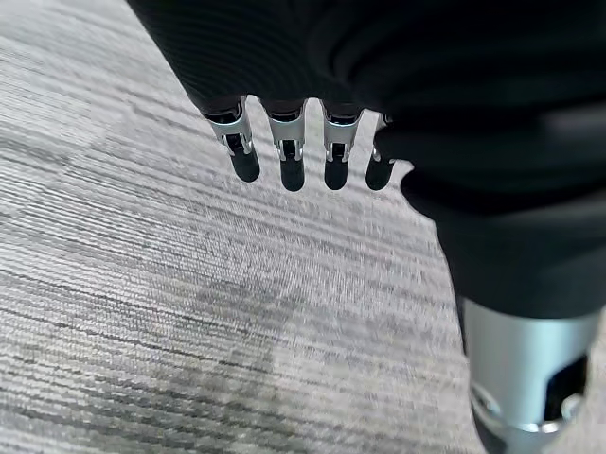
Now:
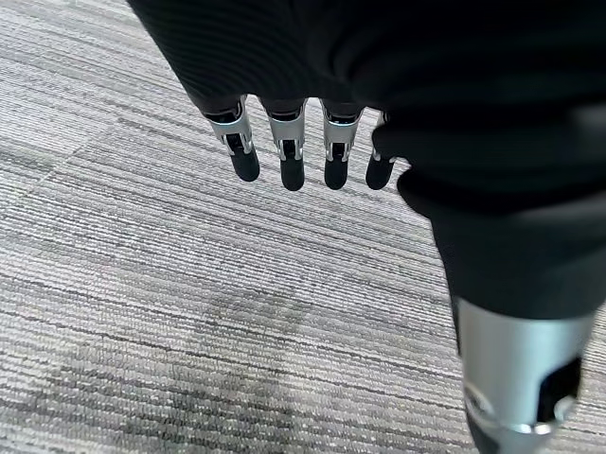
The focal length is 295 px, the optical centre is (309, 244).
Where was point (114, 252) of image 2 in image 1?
[140, 254]
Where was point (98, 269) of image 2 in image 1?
[127, 272]
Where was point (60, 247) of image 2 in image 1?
[84, 248]
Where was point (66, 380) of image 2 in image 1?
[103, 391]
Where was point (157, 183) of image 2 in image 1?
[179, 180]
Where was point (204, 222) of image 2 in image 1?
[228, 223]
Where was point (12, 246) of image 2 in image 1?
[35, 246]
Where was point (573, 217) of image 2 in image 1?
on the gripper
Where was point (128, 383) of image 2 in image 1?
[165, 393]
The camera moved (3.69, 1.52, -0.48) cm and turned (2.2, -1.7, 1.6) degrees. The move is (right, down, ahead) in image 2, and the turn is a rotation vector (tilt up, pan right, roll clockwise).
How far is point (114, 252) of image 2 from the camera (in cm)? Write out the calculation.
Same point in image 1: (140, 254)
Lens distortion: small
Without the rotation = (140, 254) rotated by (-2.2, 1.7, -1.6) degrees = (152, 270)
Parallax in x = 152 − 114 = 38 px
Pixels from centre = 152 − 309 = -157 px
Depth = (focal length × move right − pixels from centre × move ahead) / parallax = (295 × 3.69 − (-157) × (-0.48)) / 38 = (1088.55 − 75.36) / 38 = 1013.19 / 38 = 26.7 cm
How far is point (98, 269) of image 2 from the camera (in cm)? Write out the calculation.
Same point in image 1: (127, 272)
Lens distortion: small
Without the rotation = (127, 272) rotated by (-2.2, 1.7, -1.6) degrees = (139, 288)
Parallax in x = 139 − 98 = 41 px
Pixels from centre = 139 − 309 = -170 px
Depth = (focal length × move right − pixels from centre × move ahead) / parallax = (295 × 3.69 − (-170) × (-0.48)) / 41 = (1088.55 − 81.6) / 41 = 1006.95 / 41 = 24.6 cm
